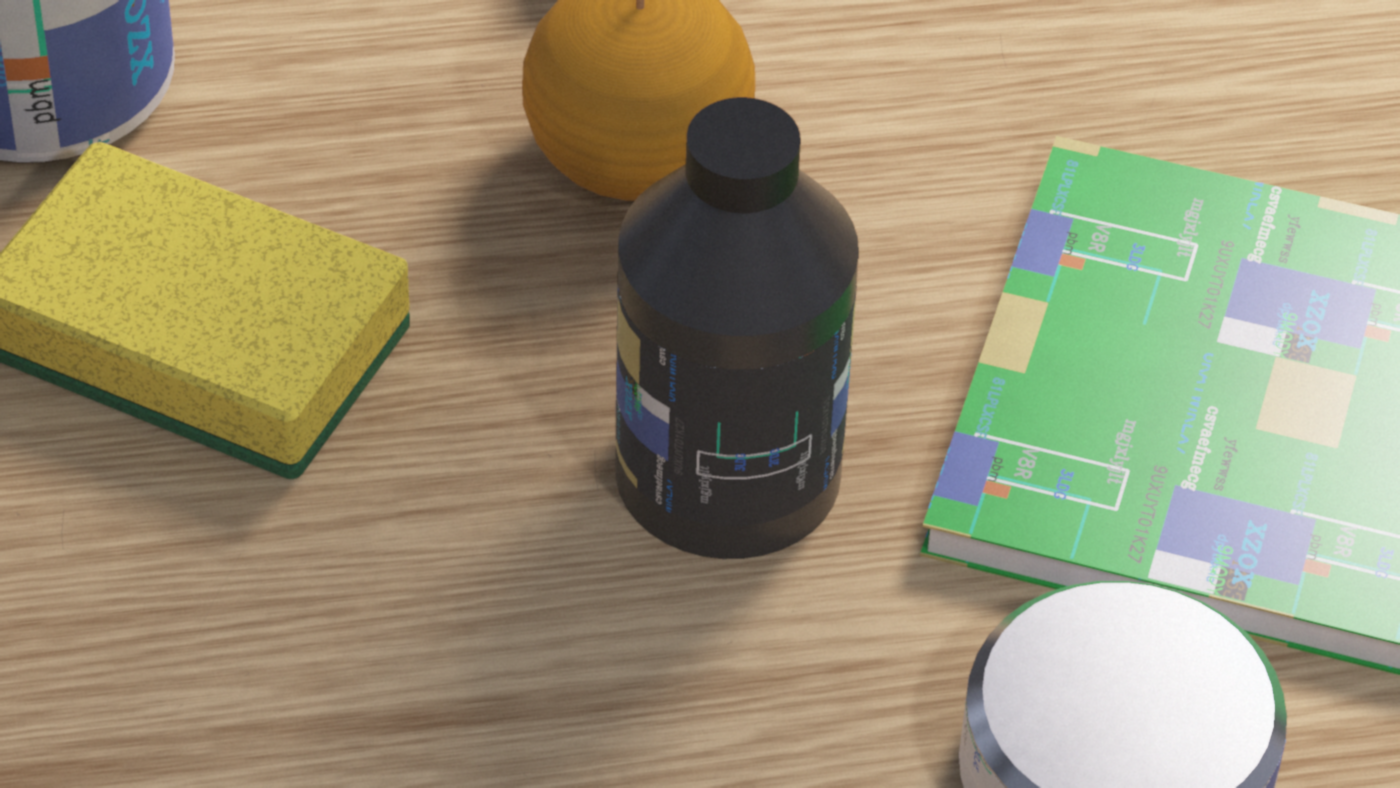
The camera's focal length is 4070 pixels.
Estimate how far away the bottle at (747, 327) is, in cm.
110.8
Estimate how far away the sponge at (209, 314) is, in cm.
118.4
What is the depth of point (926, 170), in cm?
124.7
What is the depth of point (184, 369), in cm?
114.9
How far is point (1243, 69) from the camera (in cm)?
127.9
